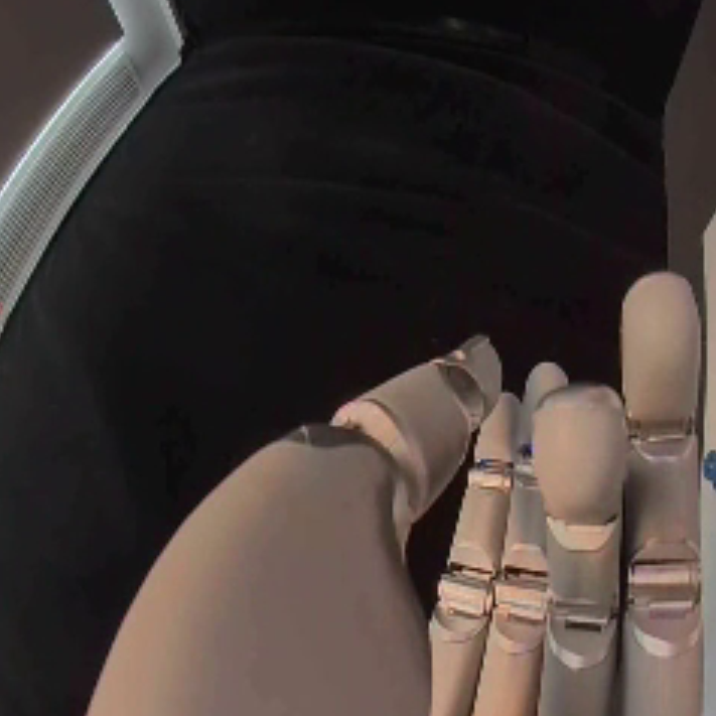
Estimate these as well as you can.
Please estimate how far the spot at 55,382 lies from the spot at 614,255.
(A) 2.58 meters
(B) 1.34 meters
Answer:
B
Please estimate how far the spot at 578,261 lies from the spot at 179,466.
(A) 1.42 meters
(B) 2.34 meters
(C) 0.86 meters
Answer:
C
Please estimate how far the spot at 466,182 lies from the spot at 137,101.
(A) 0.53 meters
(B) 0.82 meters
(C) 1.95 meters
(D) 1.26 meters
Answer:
D
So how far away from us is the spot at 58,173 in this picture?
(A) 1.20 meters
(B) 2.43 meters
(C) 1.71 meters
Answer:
A
